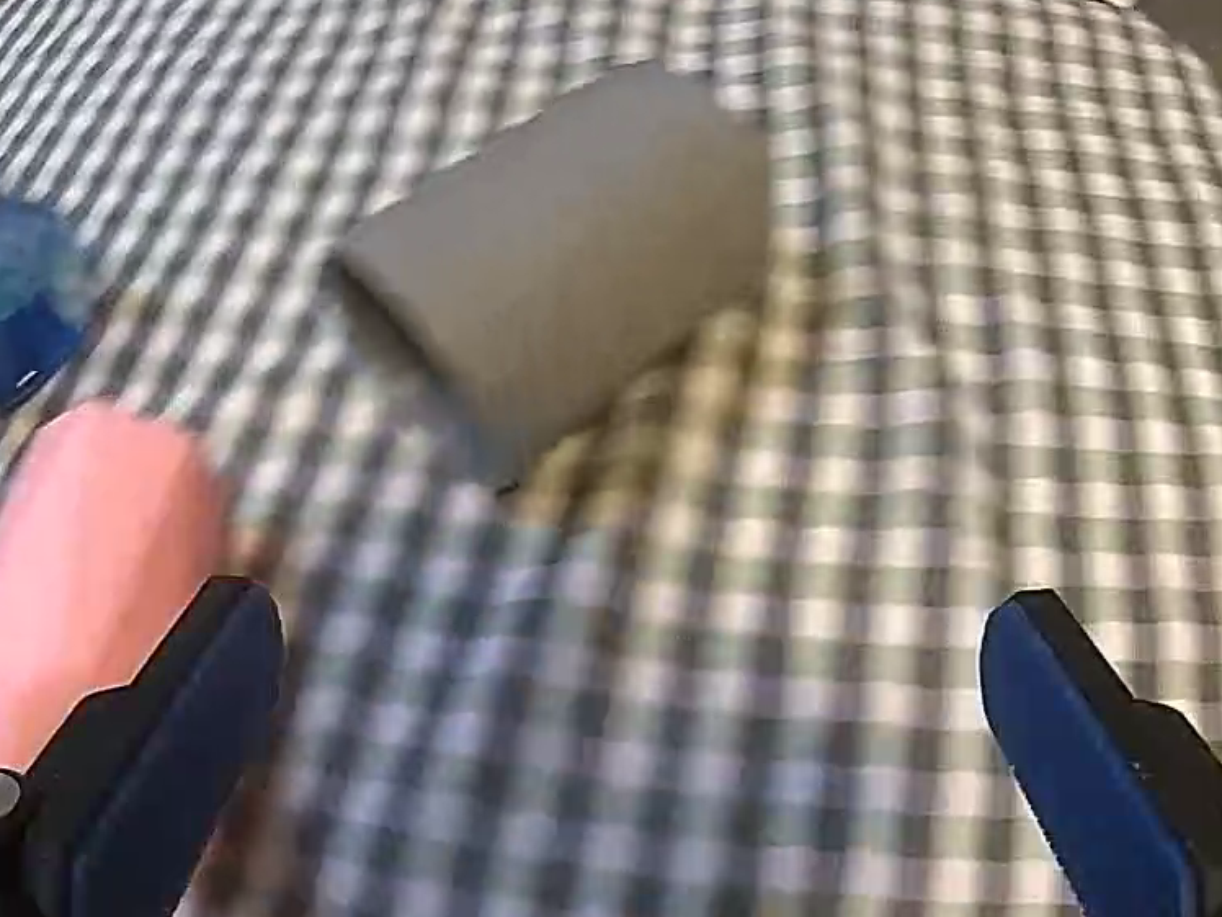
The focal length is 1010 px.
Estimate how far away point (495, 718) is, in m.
0.214
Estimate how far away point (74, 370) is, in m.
0.285
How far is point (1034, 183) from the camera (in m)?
0.318
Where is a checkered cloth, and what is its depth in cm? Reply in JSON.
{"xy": [631, 832], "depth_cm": 19.9}
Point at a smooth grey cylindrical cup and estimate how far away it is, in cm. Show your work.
Pixel: (567, 257)
Opposite edges: (486, 144), (653, 360)
Span in the image = sqrt((653 - 486)^2 + (360 - 144)^2) = 273 px
Real span: about 6.5 cm
Distance = focal length * real span / span in the image = 1010 * 6.5 / 273 = 24.0 cm
